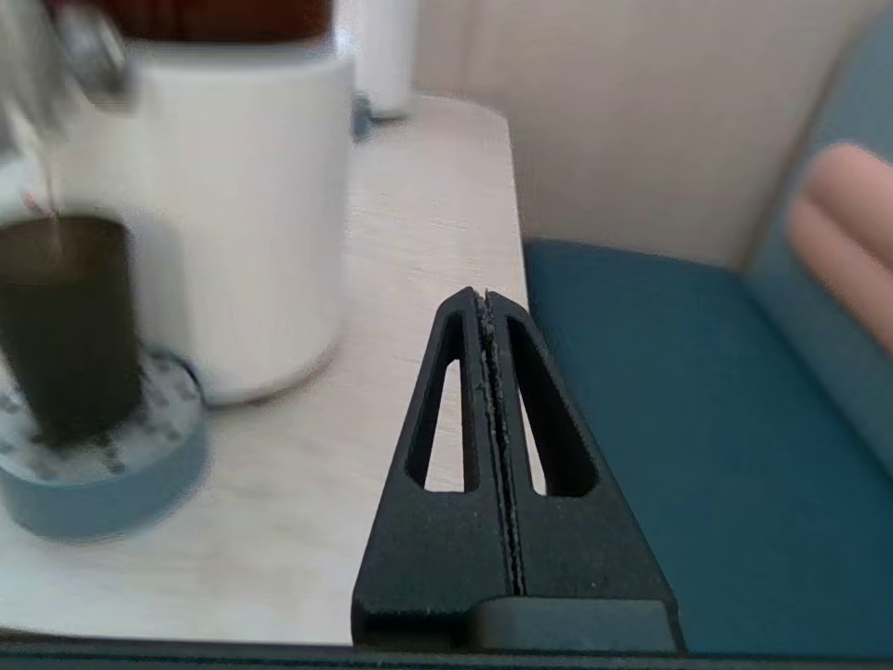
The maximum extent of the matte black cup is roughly 117 millimeters.
